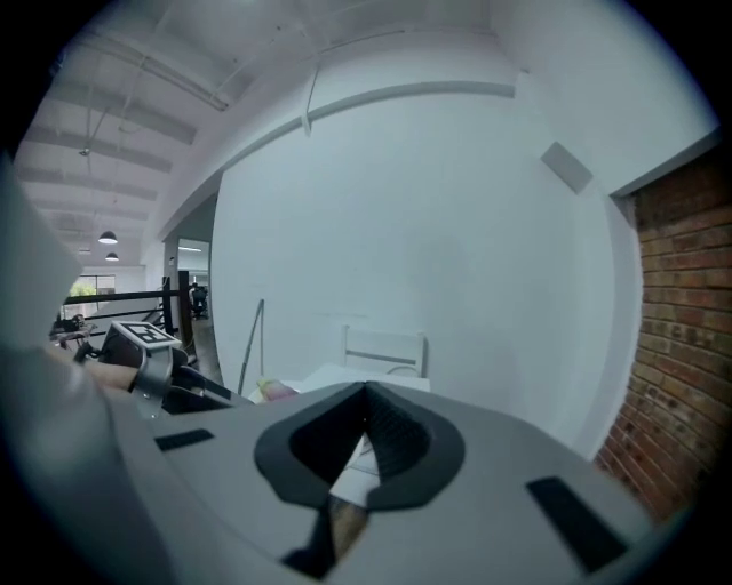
**Give me the range from the camera to the spot at (504, 378). (in centimetres) Number only.**
54.8

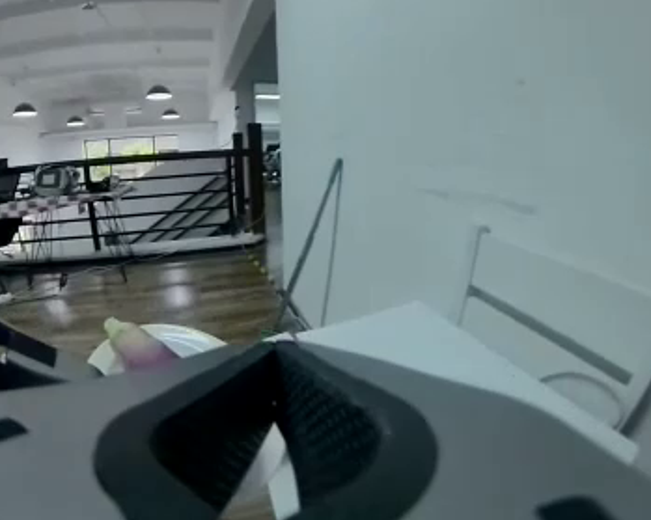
**Give me the range from the camera to the spot at (303, 125). (in centimetres) Number only.**
116.9

